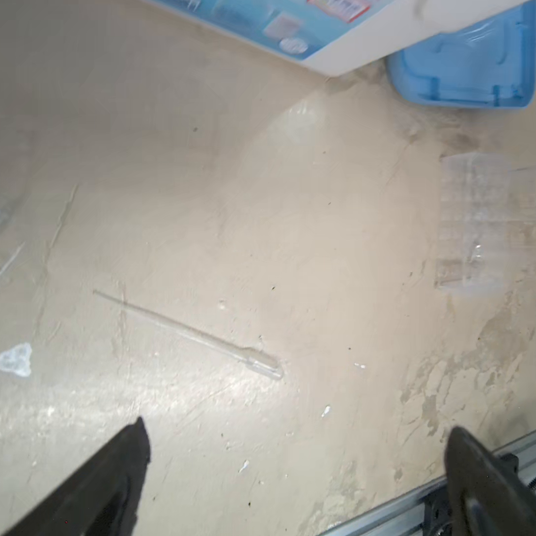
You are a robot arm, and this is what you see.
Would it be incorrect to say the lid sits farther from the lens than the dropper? No
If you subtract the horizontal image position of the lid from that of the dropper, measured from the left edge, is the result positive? No
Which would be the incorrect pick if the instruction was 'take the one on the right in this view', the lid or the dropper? The dropper
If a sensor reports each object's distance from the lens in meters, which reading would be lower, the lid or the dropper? The dropper
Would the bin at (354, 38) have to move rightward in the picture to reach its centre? No
